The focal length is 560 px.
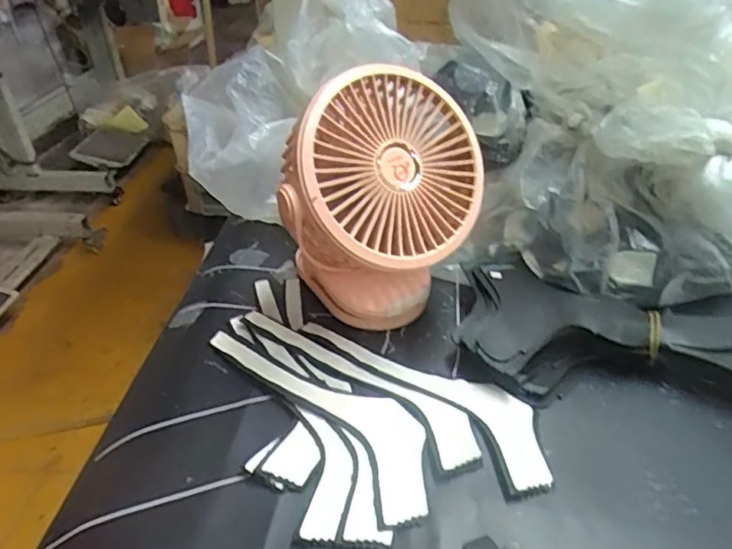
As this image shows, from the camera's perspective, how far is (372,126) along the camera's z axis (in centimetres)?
35.2

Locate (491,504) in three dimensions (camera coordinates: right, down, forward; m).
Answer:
(0.065, 0.120, 0.294)

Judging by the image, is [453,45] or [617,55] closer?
[617,55]

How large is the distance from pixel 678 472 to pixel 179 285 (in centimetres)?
177.2

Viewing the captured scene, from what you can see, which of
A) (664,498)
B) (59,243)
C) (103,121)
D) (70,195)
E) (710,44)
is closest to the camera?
(664,498)

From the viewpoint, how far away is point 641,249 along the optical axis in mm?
400

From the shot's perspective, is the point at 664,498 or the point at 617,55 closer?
the point at 664,498

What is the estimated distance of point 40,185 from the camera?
6.139 feet

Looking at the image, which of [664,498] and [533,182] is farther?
[533,182]

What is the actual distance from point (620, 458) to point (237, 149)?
0.35 m

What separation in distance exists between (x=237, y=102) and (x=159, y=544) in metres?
0.36

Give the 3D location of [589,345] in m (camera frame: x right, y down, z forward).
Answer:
(0.144, 0.046, 0.363)

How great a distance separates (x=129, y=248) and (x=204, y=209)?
1.632ft

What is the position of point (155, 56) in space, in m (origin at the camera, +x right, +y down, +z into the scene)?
(-0.831, -0.860, 2.224)

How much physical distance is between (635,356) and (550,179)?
13.3 centimetres

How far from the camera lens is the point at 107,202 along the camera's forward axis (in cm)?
192.4

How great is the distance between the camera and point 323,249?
369mm

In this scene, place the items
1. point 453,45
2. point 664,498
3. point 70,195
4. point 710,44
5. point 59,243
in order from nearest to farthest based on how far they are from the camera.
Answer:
point 664,498
point 710,44
point 453,45
point 59,243
point 70,195

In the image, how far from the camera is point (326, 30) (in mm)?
500

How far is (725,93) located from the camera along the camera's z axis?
39.3cm

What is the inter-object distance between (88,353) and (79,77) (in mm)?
1281

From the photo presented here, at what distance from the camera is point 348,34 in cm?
47.7

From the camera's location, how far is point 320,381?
35.7 centimetres
